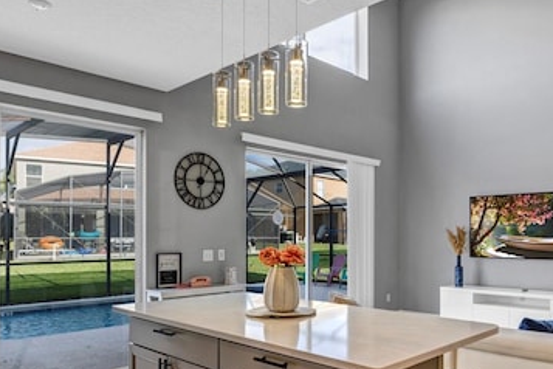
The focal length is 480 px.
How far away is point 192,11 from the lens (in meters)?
3.17

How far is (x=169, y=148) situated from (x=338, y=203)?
2608 mm

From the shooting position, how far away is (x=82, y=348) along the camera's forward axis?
15.3 ft

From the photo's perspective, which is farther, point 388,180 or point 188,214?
point 388,180

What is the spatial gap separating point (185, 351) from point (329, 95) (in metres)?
4.70

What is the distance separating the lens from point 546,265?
221 inches

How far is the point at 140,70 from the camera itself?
170 inches

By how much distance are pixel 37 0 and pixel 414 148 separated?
538 centimetres

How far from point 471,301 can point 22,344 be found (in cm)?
495

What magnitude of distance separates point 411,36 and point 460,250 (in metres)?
3.40

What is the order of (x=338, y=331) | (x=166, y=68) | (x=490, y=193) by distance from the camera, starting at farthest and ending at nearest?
(x=490, y=193)
(x=166, y=68)
(x=338, y=331)

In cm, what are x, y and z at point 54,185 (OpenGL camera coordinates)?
(-186, -3, -437)

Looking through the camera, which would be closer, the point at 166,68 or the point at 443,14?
the point at 166,68

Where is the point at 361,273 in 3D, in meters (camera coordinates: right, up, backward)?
(1.22, -1.27, -6.66)

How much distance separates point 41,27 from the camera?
353 centimetres

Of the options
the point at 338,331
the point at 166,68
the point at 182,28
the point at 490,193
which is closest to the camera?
the point at 338,331

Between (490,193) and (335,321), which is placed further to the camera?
(490,193)

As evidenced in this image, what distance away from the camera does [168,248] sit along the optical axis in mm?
4744

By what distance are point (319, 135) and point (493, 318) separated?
125 inches

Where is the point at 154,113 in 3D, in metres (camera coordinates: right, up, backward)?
(-1.11, 0.63, -4.76)

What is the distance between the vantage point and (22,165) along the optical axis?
422 cm

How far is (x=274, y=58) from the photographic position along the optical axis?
246cm

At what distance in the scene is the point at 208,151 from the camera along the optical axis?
203 inches
